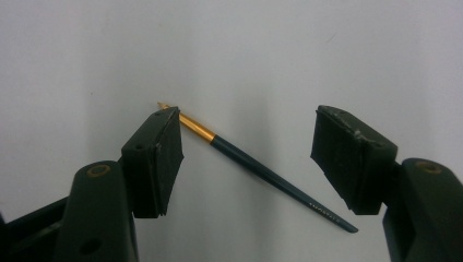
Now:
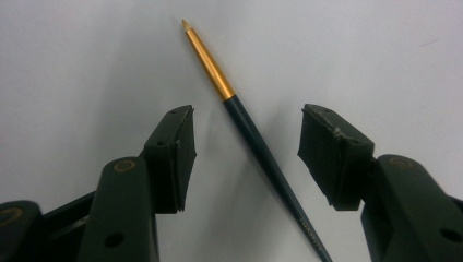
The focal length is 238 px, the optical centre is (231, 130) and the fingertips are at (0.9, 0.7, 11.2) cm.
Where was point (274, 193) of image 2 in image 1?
[278, 192]
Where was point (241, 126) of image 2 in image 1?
[230, 154]
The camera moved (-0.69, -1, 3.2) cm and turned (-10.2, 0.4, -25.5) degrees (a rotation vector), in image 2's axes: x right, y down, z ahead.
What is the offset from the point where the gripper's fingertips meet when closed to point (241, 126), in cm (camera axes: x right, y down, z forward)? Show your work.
Match in image 1: (230, 154)
Lens distortion: small
Corrected for the turn = (230, 154) rotated by (10.2, -0.4, 25.5) degrees = (227, 110)
Shift in y = 110 - 126 = -16 px
Pixels from centre = 110 - 130 = -20 px
Depth = (focal length · move down - pixels from centre · move ahead) / shift = (238 · (-1) - (-20) · 3.2) / (-16) = (-238 - (-64)) / (-16) = -174 / (-16) = 10.9 cm
Right of the camera = (x - centre x) · depth / focal length = (241 - 231) · 10.9 / 238 = 0.5 cm
Down from the camera = (y - centre y) · depth / focal length = (126 - 130) · 10.9 / 238 = -0.2 cm
Offset = (right, down, depth) - fingertips = (0.5, -0.2, 10.9) - (0.9, 0.7, 11.2) = (-0.4, -0.9, -0.3) cm
Between the fingers? yes
